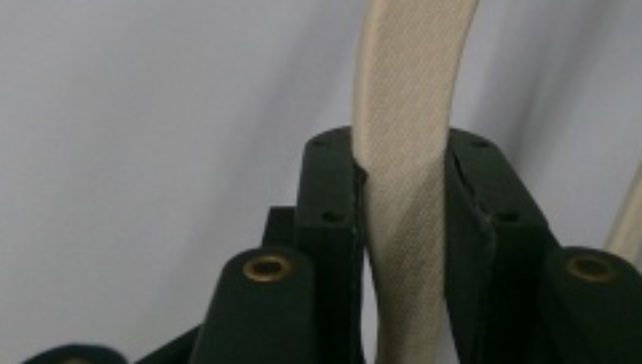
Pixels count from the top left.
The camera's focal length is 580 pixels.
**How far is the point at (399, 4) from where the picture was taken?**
9.1 centimetres

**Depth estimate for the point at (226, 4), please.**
19.2 centimetres

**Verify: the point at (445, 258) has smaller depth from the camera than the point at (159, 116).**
yep

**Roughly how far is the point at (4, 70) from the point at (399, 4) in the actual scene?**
16.7 centimetres

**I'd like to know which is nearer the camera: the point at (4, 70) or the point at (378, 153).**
the point at (378, 153)

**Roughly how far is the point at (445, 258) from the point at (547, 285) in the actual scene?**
2.6 centimetres

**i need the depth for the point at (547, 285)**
7.0 centimetres

